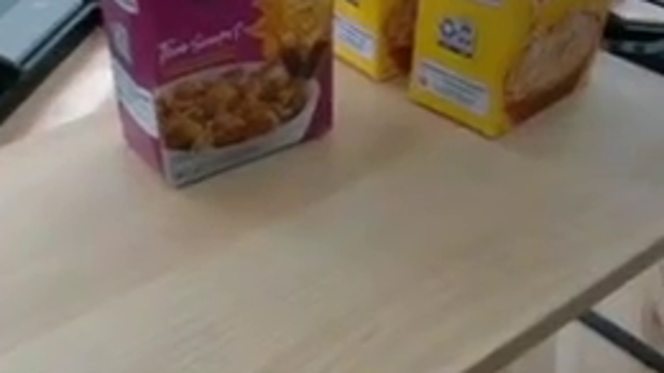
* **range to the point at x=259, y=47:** 297 millimeters
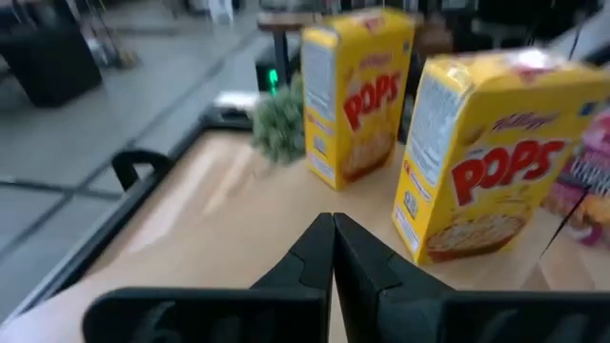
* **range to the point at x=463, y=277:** 196 millimeters
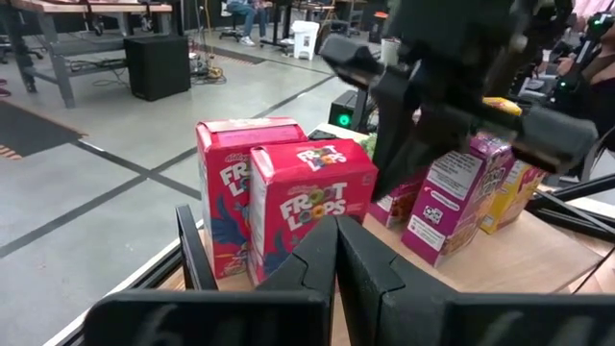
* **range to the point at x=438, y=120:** 199 millimeters
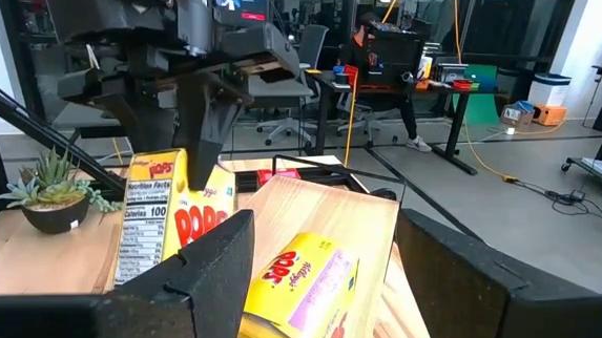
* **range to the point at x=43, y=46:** 3285 millimeters
